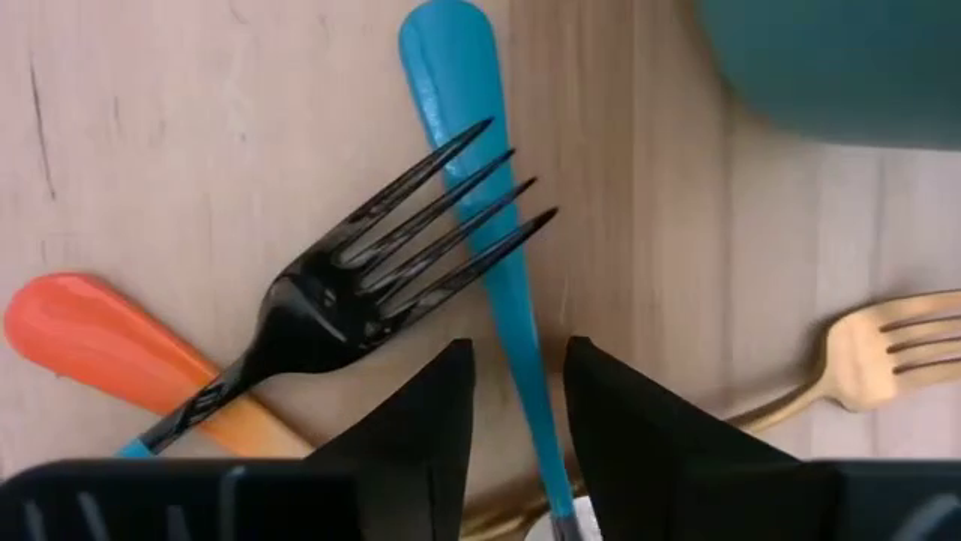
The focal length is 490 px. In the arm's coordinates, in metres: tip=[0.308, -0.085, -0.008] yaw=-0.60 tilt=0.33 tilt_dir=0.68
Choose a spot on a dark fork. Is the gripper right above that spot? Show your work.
Dark fork: at (313, 313)
Going straight down, the gripper lands at: (524, 356)
Gap right in the picture ≈ -0.045 m
Gap up in the picture ≈ 0.011 m
Picture right, in the arm's axes = (cos(yaw), sin(yaw)) = (cos(-0.60), sin(-0.60)) = (0.825, -0.565)
Picture up, in the arm's axes = (-sin(yaw), cos(yaw)) = (0.565, 0.825)
Move = gap right × picture right + gap up × picture up = -0.045 × (0.825, -0.565) + 0.011 × (0.565, 0.825) = (-0.031, 0.034) m
Target = tip + move = (0.308, -0.085) + (-0.031, 0.034) = (0.277, -0.051) m
Length of the move = √((-0.031)² + 0.034²) = 0.046 m
Lined up (within 0.02 m)? 0.046 ≥ 0.02, so no
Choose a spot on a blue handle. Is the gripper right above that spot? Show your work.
Blue handle: at (526, 374)
Going straight down, the gripper lands at: (524, 356)
Gap right in the picture ≈ 0.000 m
Gap up in the picture ≈ -0.004 m
Picture right, in the arm's axes = (cos(yaw), sin(yaw)) = (cos(-0.60), sin(-0.60)) = (0.825, -0.565)
Picture up, in the arm's axes = (-sin(yaw), cos(yaw)) = (0.565, 0.825)
Move = gap right × picture right + gap up × picture up = 0.000 × (0.825, -0.565) + (-0.004) × (0.565, 0.825) = (-0.002, -0.003) m
Target = tip + move = (0.308, -0.085) + (-0.002, -0.003) = (0.306, -0.088) m
Length of the move = √((-0.002)² + (-0.003)²) = 0.004 m
Lined up (within 0.02 m)? 0.004 < 0.02, so yes
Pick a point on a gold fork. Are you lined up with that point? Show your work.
Gold fork: at (886, 353)
Going straight down, the gripper lands at: (524, 356)
Gap right in the picture ≈ 0.088 m
Gap up in the picture ≈ -0.001 m
Picture right, in the arm's axes = (cos(yaw), sin(yaw)) = (cos(-0.60), sin(-0.60)) = (0.825, -0.565)
Picture up, in the arm's axes = (-sin(yaw), cos(yaw)) = (0.565, 0.825)
Move = gap right × picture right + gap up × picture up = 0.088 × (0.825, -0.565) + (-0.001) × (0.565, 0.825) = (0.072, -0.051) m
Target = tip + move = (0.308, -0.085) + (0.072, -0.051) = (0.380, -0.136) m
Length of the move = √(0.072² + (-0.051)²) = 0.088 m
Lined up (within 0.02 m)? 0.088 ≥ 0.02, so no
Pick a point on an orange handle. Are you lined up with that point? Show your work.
Orange handle: at (90, 353)
Going straight down, the gripper lands at: (524, 356)
Gap right in the picture ≈ -0.090 m
Gap up in the picture ≈ 0.003 m
Picture right, in the arm's axes = (cos(yaw), sin(yaw)) = (cos(-0.60), sin(-0.60)) = (0.825, -0.565)
Picture up, in the arm's axes = (-sin(yaw), cos(yaw)) = (0.565, 0.825)
Move = gap right × picture right + gap up × picture up = -0.090 × (0.825, -0.565) + 0.003 × (0.565, 0.825) = (-0.073, 0.053) m
Target = tip + move = (0.308, -0.085) + (-0.073, 0.053) = (0.235, -0.032) m
Length of the move = √((-0.073)² + 0.053²) = 0.090 m
Lined up (within 0.02 m)? 0.090 ≥ 0.02, so no
